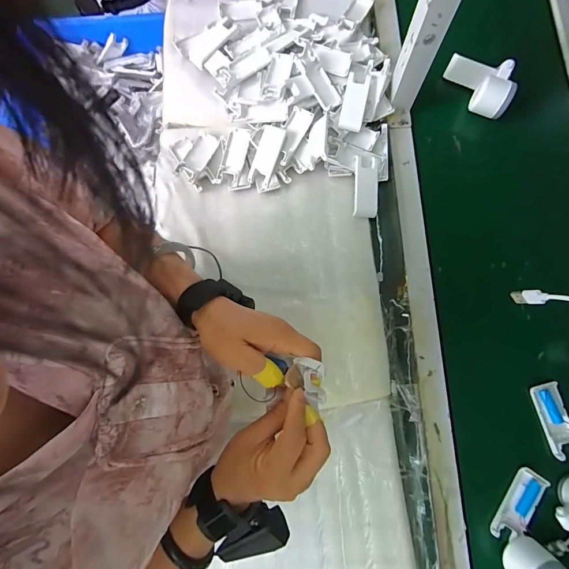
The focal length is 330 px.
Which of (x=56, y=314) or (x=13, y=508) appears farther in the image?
(x=56, y=314)

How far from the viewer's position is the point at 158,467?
26.1cm

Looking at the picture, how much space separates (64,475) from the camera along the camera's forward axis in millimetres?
204

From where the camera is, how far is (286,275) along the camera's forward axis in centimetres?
54.6

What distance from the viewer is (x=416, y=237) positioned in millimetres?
563

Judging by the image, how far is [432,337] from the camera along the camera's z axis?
1.730 ft

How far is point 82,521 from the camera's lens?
20.9 cm

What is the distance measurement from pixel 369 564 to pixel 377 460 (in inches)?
5.19

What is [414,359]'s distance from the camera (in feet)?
1.71

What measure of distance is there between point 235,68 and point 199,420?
57.1 centimetres

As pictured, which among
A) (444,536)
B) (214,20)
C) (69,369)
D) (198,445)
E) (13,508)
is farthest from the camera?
(214,20)

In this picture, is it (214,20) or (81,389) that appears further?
(214,20)

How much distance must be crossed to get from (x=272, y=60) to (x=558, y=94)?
21.43 inches

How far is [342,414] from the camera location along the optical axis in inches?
19.73

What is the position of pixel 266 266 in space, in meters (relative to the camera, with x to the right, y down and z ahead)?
(-0.030, -0.029, 0.550)

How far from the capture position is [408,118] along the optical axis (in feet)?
1.95

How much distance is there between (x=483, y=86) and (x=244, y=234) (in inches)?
19.15

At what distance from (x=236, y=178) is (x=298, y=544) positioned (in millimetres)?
567

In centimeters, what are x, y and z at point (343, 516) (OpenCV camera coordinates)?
(8.4, 33.3, 47.7)

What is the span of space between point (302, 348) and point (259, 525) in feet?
0.58

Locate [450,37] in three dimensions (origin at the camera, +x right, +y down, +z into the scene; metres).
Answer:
(0.361, -0.538, 0.723)

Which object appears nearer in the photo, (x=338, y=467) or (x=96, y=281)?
(x=96, y=281)

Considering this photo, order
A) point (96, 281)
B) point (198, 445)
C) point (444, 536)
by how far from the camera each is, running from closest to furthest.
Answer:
1. point (96, 281)
2. point (198, 445)
3. point (444, 536)
